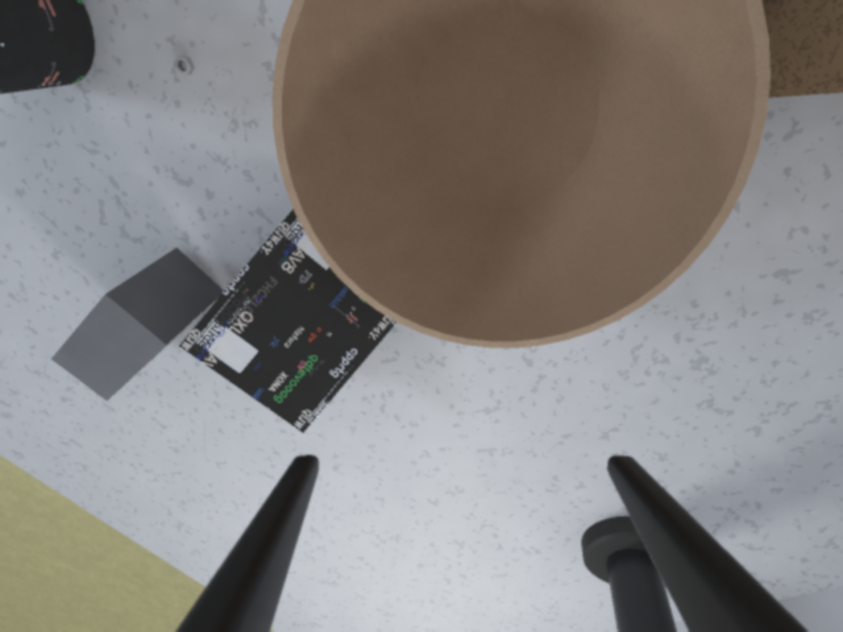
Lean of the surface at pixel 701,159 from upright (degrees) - 13 deg
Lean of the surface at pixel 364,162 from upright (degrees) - 32 deg
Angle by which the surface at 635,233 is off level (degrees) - 69 deg
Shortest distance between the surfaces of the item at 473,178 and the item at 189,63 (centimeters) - 11.2 centimetres
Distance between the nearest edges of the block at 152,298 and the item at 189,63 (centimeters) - 13.2 centimetres
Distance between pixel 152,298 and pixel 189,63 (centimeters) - 15.9 centimetres
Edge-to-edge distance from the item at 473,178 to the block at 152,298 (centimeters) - 15.5 centimetres
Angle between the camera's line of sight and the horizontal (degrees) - 57 deg
